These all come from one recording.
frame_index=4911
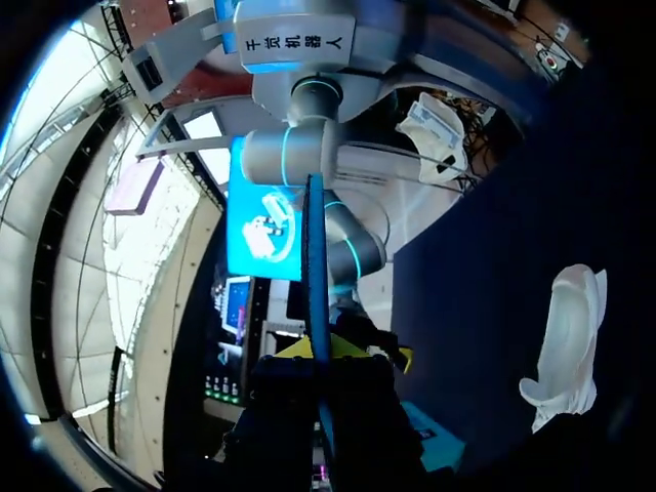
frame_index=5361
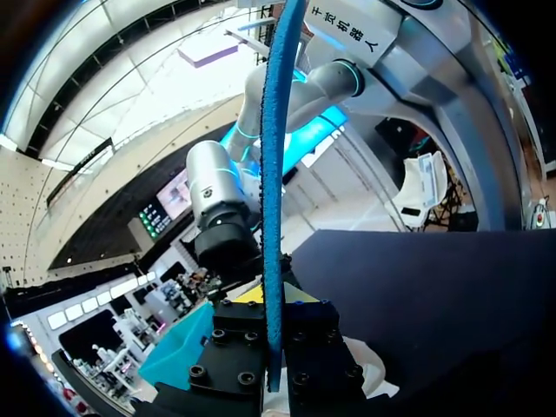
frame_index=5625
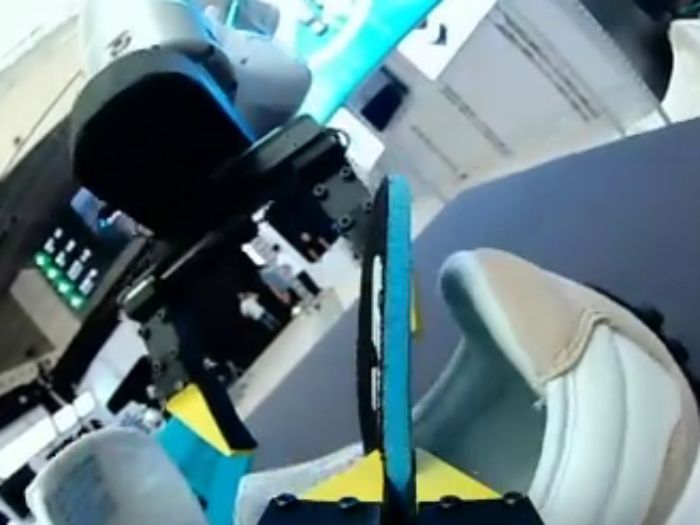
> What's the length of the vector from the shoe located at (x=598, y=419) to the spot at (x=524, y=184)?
0.59 m
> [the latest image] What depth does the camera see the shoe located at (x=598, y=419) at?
0.08 m
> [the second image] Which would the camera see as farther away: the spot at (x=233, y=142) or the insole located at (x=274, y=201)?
the spot at (x=233, y=142)
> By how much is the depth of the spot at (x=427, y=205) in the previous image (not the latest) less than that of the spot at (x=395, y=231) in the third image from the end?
2.23 m
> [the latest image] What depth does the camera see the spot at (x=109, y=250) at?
6.18 m
